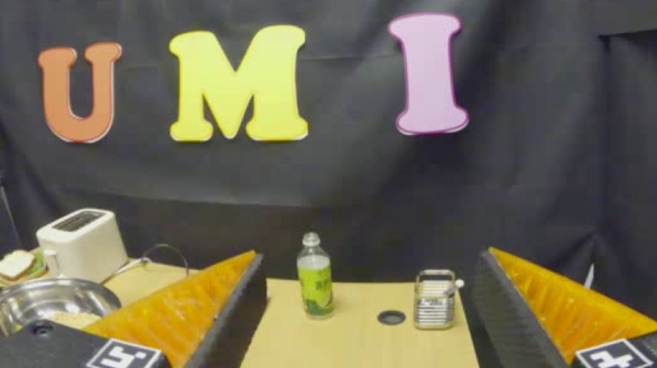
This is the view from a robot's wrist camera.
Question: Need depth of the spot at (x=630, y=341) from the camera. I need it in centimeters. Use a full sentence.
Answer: The range from the camera to the spot at (x=630, y=341) is 7.4 cm.

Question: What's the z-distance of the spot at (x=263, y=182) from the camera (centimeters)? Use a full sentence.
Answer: The z-distance from the camera to the spot at (x=263, y=182) is 100.8 cm.

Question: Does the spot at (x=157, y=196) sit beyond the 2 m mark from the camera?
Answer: no

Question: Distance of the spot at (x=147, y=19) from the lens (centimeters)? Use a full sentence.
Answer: The z-distance from the camera to the spot at (x=147, y=19) is 92.2 cm.

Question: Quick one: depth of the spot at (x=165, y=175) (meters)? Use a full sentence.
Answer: The camera sees the spot at (x=165, y=175) at a depth of 1.023 m.

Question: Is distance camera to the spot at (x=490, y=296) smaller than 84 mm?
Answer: no

